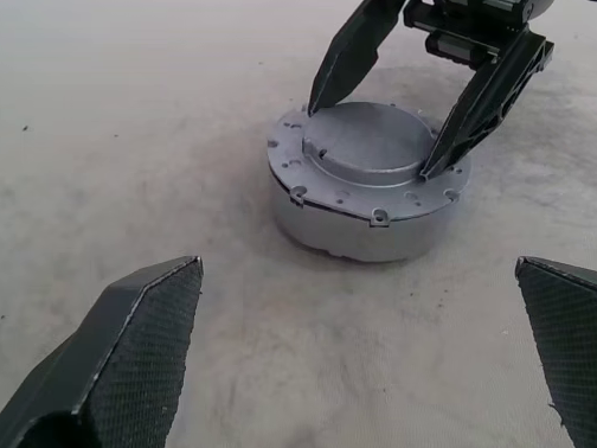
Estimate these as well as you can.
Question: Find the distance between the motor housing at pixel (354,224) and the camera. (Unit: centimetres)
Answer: The depth is 19.4 centimetres.

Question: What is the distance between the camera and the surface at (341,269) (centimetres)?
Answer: Close to 21.6 centimetres.

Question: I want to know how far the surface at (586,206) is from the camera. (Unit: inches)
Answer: The surface at (586,206) sits about 9.8 inches away.

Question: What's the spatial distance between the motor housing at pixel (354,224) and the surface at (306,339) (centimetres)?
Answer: I get 5.1 centimetres.

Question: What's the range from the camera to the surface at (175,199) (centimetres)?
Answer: It's 25.0 centimetres away.

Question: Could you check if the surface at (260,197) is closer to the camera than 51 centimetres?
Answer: Yes

